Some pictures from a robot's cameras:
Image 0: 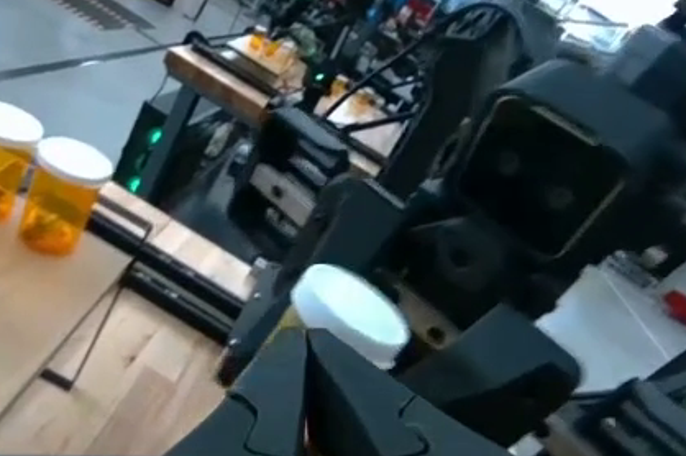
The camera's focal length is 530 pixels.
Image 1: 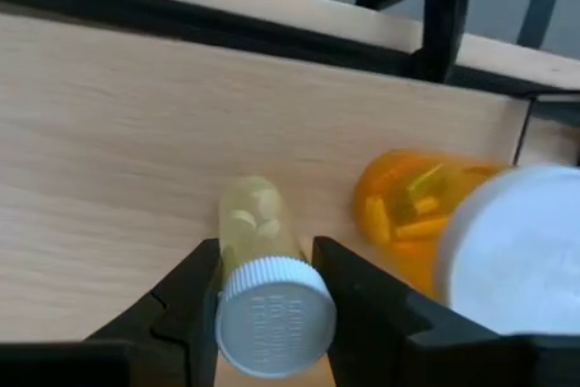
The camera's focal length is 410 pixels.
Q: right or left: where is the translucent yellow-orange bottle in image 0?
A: Left
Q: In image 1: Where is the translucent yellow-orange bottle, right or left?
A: Right
